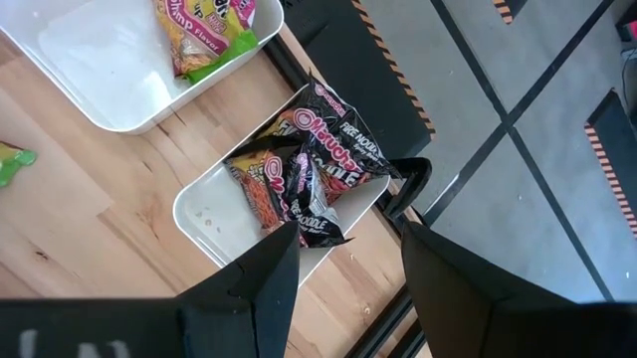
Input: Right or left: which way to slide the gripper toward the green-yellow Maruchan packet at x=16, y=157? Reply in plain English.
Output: Going by the photo, left.
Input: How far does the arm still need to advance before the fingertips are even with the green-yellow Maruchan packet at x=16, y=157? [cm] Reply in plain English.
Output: 16.5 cm ahead.
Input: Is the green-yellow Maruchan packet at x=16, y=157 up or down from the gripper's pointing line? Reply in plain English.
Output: It's down in the gripper's frame.
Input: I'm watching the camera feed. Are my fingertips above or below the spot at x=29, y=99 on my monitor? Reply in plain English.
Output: The fingertips appear below the spot at x=29, y=99 in the photo.
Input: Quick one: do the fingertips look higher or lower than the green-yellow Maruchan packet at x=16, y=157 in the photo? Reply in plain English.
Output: The fingertips are lower in the photo.
